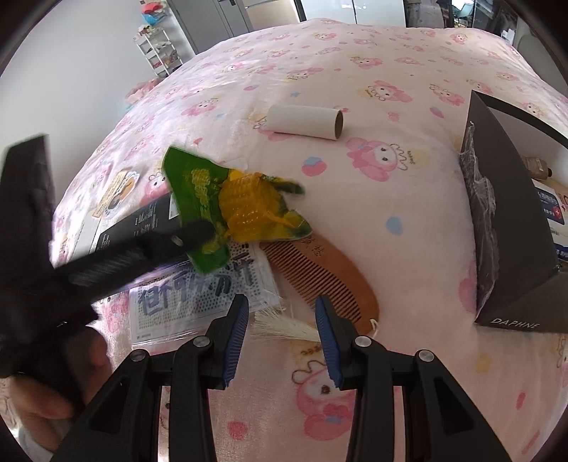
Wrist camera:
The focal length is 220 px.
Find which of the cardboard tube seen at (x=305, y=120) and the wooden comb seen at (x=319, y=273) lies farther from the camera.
The cardboard tube
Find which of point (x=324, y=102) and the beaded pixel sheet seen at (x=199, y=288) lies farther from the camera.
Point (x=324, y=102)
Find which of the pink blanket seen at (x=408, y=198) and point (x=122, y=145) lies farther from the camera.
Point (x=122, y=145)
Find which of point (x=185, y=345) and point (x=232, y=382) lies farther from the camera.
Point (x=232, y=382)
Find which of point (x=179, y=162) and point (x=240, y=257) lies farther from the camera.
Point (x=240, y=257)
